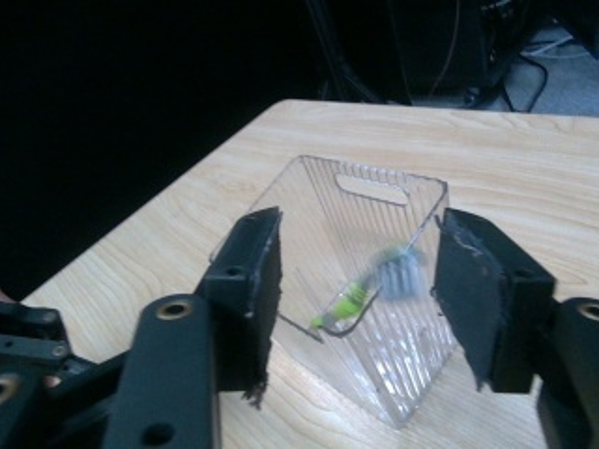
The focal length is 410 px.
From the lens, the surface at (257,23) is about 1314 mm away.
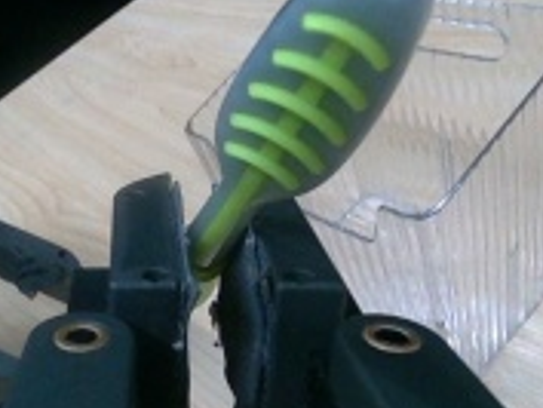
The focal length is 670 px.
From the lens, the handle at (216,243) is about 94 mm away.
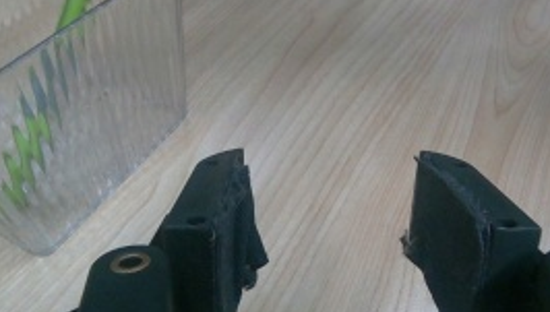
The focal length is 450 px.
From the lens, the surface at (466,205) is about 79 mm away.
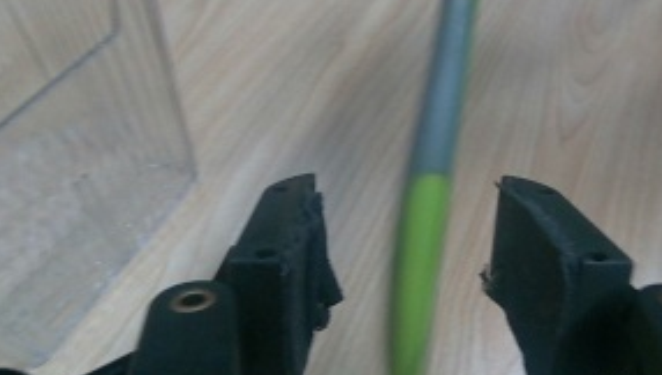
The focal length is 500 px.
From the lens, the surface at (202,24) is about 296 mm away.
